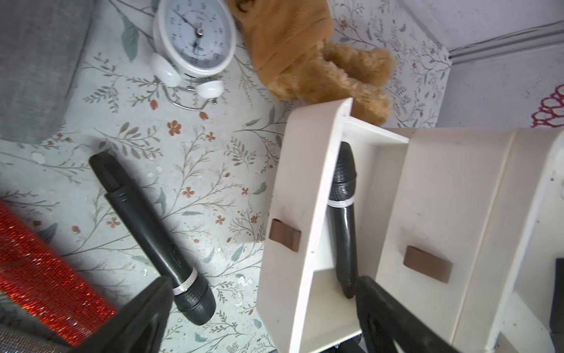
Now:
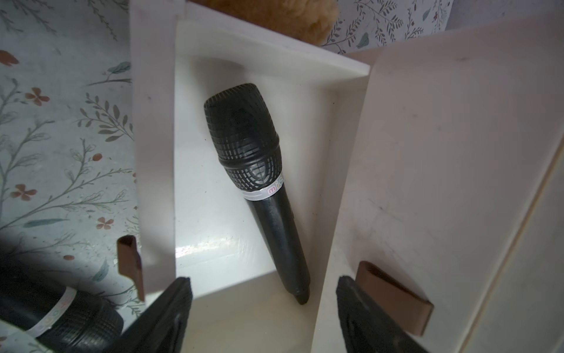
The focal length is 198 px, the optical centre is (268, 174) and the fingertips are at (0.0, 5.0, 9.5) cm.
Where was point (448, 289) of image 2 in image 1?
[460, 252]
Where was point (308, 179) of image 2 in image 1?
[360, 200]
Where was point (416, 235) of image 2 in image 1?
[442, 225]
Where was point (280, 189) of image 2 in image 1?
[352, 203]
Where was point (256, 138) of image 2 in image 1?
[345, 169]
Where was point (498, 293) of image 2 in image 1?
[484, 249]
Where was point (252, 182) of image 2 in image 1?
[340, 196]
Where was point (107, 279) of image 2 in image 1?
[211, 262]
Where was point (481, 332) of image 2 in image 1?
[478, 272]
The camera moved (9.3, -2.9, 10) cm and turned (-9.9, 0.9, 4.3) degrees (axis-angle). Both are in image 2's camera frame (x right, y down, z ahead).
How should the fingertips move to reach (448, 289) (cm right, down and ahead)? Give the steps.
Match in image 1: (460, 252)
Lens distortion: small
Corrected for the turn = (460, 252) rotated by (9.9, -0.9, -4.3) degrees = (450, 201)
Shift in y = 201 - 289 = -88 px
Pixels from centre = 201 - 174 = 27 px
Depth = (focal length · move down - pixels from centre · move ahead) / shift = (198 · (-2.9) - 27 · 10) / (-88) = (-574.2 - 270) / (-88) = -844.2 / (-88) = 9.6 cm
Right of the camera ≈ 8.8 cm
Down from the camera ≈ 5.2 cm
Offset = (right, down, depth) - fingertips = (8.8, 5.2, 9.6) - (0.0, 5.0, 9.5) = (8.8, 0.2, 0.1) cm
Would closing now pinch that exact spot? no
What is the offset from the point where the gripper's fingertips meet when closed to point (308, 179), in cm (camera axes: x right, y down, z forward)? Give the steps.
Match in image 1: (360, 200)
Lens distortion: small
Corrected for the turn = (360, 200) rotated by (9.9, -0.9, -4.3) degrees = (356, 159)
Shift in x = 356 - 308 = 48 px
Pixels from centre = 356 - 268 = 88 px
Depth = (focal length · move right - pixels from centre · move ahead) / shift = (198 · 9.3 - 88 · 10) / 48 = (1841.4 - 880) / 48 = 961.4 / 48 = 20.0 cm
Right of the camera = (x - centre x) · depth / focal length = (308 - 268) · 20.0 / 198 = 4.0 cm
Down from the camera = (y - centre y) · depth / focal length = (179 - 174) · 20.0 / 198 = 0.5 cm
Offset = (right, down, depth) - fingertips = (4.0, 0.5, 20.0) - (0.0, 5.0, 9.5) = (4.0, -4.5, 10.5) cm
Would closing now pinch that exact spot? no
